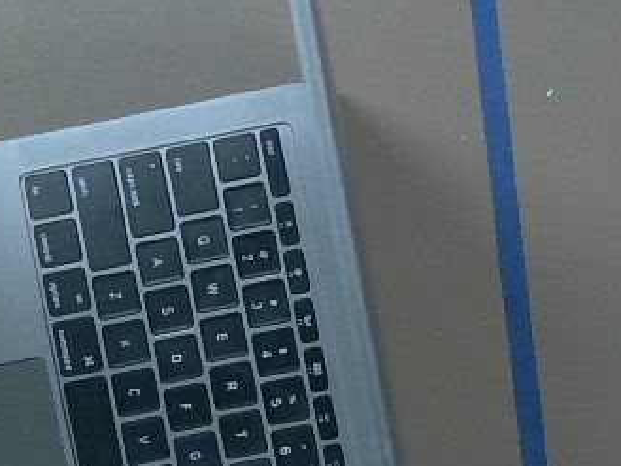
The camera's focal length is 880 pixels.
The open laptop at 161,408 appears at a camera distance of 35.3 cm.
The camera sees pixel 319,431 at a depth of 34.6 cm.
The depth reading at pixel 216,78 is 35.4 cm.
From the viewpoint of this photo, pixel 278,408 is 34.7 cm away.
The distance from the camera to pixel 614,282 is 33.4 cm.
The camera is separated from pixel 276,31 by 35.0 cm.
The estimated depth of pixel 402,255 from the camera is 34.7 cm.
